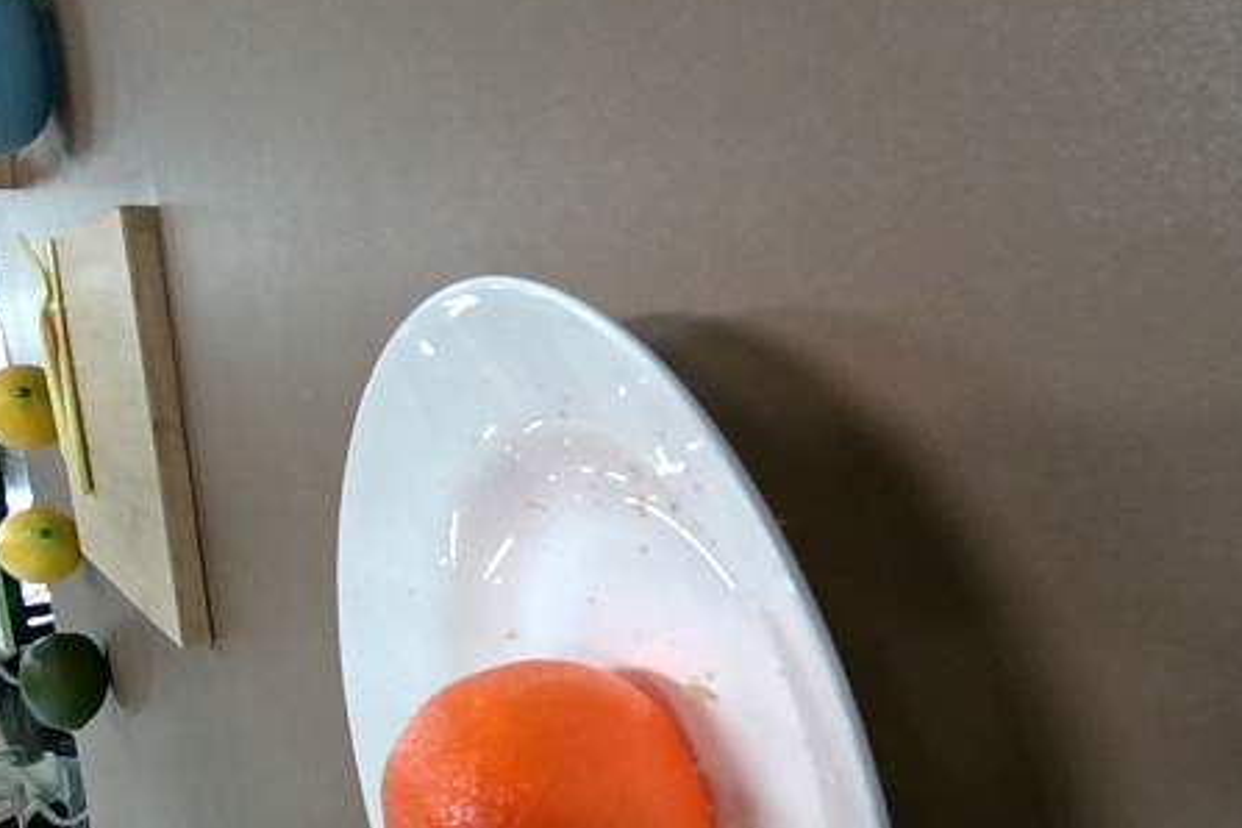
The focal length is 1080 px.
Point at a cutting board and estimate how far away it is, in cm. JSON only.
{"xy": [140, 512], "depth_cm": 63.3}
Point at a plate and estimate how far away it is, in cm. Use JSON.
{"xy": [548, 504], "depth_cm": 25.7}
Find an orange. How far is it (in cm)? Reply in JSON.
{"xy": [548, 815], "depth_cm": 20.0}
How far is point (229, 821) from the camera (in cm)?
65.7
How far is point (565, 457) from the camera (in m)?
0.241
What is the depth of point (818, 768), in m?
0.171
